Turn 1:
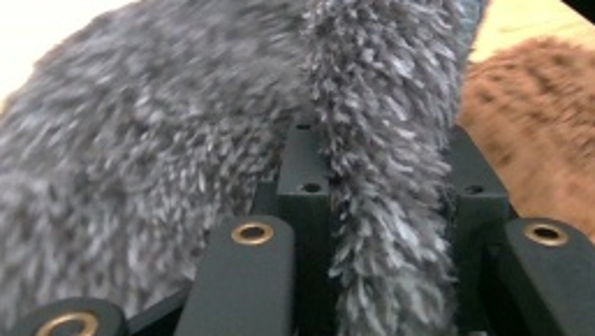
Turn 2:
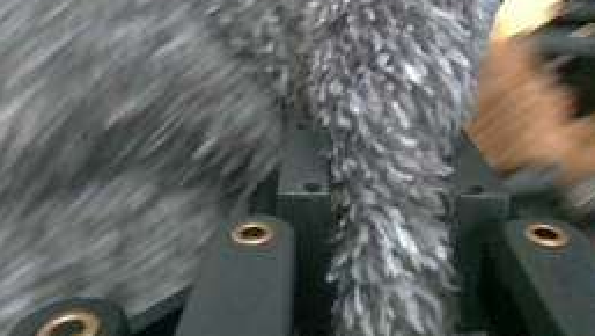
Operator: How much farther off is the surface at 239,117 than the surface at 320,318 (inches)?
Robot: 1.2 inches.
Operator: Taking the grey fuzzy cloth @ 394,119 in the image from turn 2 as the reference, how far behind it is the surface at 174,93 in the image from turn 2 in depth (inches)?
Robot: 1.3 inches.
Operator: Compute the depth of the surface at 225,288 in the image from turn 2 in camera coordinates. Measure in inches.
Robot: 2.5 inches.
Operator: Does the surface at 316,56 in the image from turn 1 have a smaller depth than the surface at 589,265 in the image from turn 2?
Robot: No.
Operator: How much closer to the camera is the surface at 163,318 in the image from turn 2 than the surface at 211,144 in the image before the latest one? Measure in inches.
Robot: 2.2 inches.
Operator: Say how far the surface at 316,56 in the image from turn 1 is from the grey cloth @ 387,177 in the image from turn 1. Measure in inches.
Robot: 1.1 inches.
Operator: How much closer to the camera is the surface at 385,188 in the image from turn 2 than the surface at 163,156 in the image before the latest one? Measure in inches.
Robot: 1.9 inches.
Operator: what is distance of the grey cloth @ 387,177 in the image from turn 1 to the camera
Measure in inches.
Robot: 3.3 inches.
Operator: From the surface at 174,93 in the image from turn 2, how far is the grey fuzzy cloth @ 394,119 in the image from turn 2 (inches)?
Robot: 2.1 inches.
